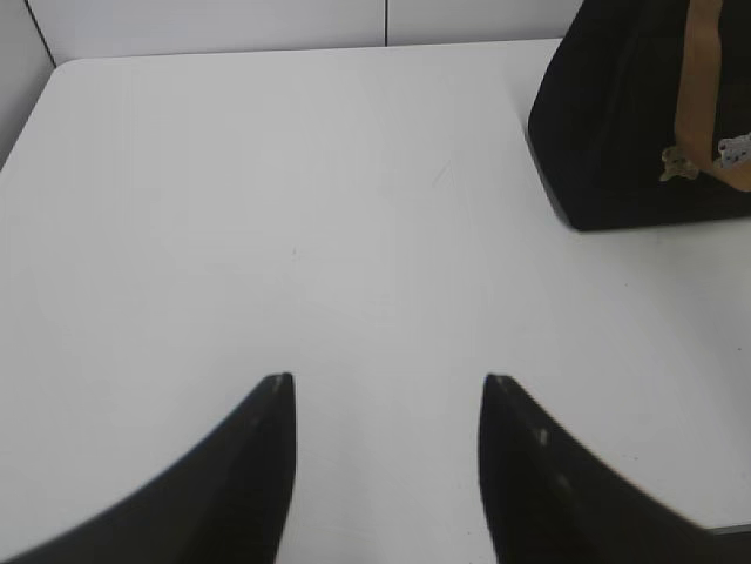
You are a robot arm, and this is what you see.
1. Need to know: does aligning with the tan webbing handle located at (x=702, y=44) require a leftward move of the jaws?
no
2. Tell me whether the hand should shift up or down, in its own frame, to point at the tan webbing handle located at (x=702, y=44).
up
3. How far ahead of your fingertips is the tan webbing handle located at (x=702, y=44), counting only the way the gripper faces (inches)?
10.9 in
